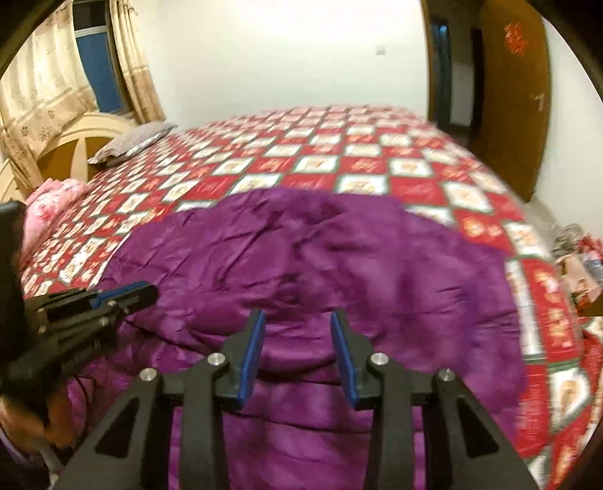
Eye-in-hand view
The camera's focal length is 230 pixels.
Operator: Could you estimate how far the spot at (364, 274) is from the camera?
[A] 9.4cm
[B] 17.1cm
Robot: [B] 17.1cm
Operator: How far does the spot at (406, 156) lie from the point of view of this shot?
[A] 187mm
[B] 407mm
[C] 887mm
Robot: [B] 407mm
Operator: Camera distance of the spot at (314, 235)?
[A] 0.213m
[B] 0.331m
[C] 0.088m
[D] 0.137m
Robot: [A] 0.213m
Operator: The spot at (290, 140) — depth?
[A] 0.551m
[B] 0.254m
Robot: [A] 0.551m
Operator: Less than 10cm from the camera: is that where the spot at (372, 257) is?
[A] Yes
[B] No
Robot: [B] No
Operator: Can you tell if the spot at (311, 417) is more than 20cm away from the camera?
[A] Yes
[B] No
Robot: [B] No
